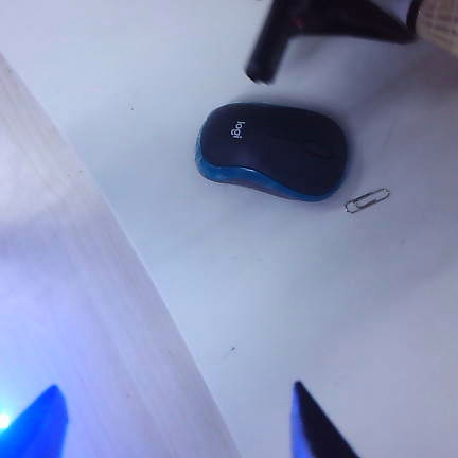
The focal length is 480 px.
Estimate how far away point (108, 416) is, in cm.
34.4
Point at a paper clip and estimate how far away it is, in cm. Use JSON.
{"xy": [380, 195], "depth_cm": 30.3}
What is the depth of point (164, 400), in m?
0.34
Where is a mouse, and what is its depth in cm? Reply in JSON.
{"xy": [276, 150], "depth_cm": 28.8}
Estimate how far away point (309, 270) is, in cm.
29.5
